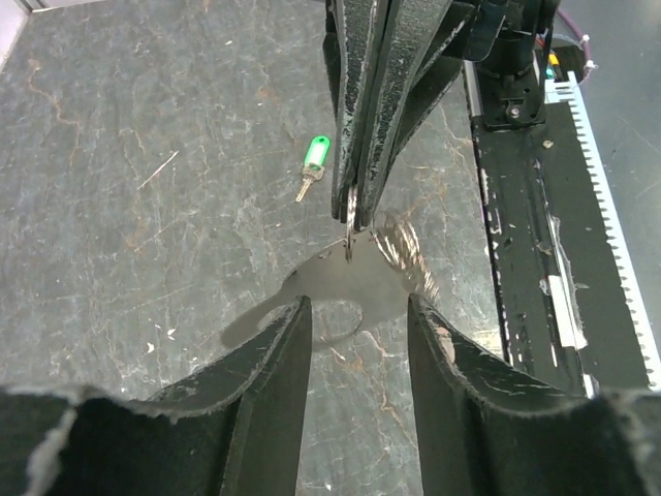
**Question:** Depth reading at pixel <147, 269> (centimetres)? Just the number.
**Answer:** 51.3

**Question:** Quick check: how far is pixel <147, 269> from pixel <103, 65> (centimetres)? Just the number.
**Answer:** 37.7

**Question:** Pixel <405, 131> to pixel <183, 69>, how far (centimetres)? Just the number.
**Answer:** 60.4

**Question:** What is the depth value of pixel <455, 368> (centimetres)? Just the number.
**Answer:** 8.6

